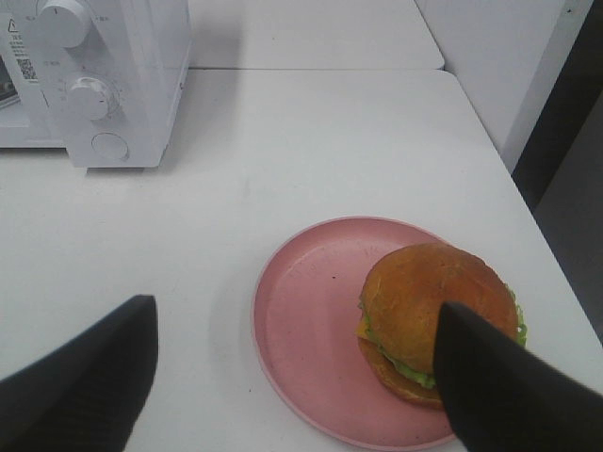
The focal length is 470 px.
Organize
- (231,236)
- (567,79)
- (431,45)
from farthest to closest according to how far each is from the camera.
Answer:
1. (431,45)
2. (567,79)
3. (231,236)

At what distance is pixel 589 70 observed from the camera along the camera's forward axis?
554 mm

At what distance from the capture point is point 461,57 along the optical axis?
0.70 meters

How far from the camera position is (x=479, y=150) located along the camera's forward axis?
0.58m

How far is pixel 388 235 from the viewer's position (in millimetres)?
460

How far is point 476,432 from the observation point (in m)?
0.10

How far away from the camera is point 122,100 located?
461mm

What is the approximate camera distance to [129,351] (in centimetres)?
9.7

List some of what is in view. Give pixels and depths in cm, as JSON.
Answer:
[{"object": "pink plate", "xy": [301, 330], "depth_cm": 39.0}, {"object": "burger", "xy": [424, 312], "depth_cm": 29.8}]

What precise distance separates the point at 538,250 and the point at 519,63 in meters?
0.22

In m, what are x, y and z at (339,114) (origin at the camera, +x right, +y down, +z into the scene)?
(0.051, -0.125, 0.627)

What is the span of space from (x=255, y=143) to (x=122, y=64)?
0.612 ft

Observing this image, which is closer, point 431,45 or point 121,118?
point 121,118

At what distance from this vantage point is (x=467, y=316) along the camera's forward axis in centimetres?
10.7

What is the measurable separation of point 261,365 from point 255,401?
28mm

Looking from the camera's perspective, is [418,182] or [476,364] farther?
[418,182]

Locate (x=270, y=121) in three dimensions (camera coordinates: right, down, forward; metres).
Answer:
(-0.040, -0.114, 0.613)

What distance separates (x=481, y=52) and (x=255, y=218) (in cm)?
39.3
